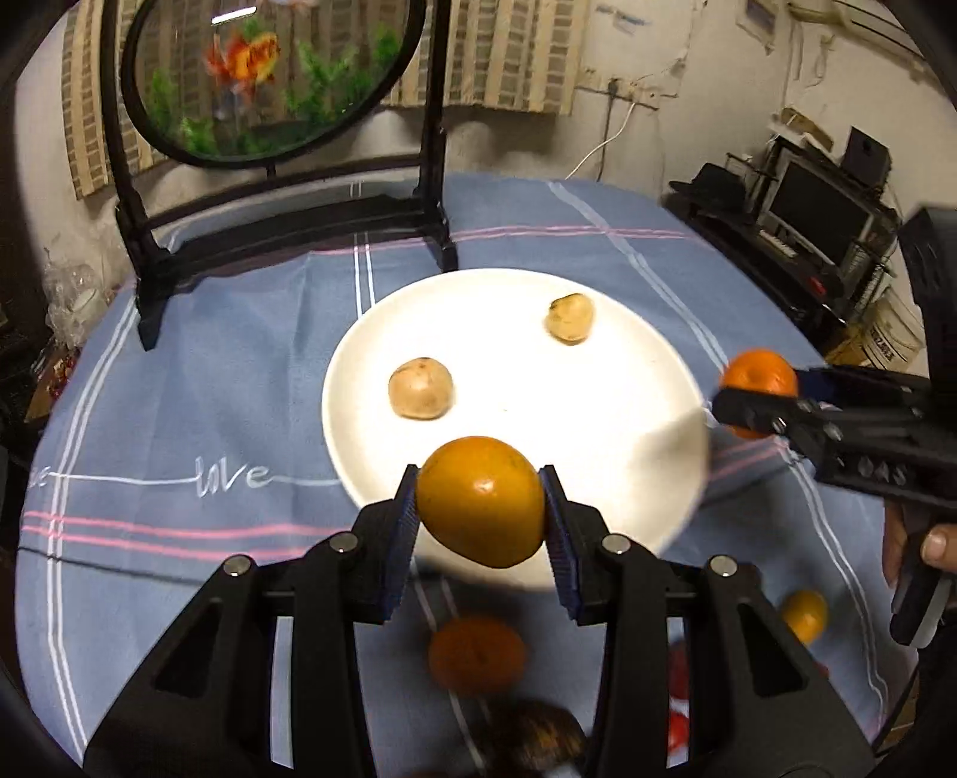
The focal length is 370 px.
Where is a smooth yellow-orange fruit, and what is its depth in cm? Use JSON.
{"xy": [480, 500], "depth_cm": 9.3}
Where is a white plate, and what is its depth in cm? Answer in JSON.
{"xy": [628, 419], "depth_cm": 24.8}
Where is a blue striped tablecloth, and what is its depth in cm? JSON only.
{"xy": [180, 419], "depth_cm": 20.8}
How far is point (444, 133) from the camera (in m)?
0.309
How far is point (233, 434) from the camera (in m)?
0.204
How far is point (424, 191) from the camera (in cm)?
36.4
